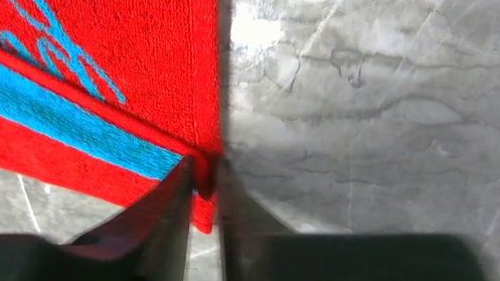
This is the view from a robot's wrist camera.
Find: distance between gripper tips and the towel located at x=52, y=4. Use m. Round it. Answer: It measures 0.08 m.
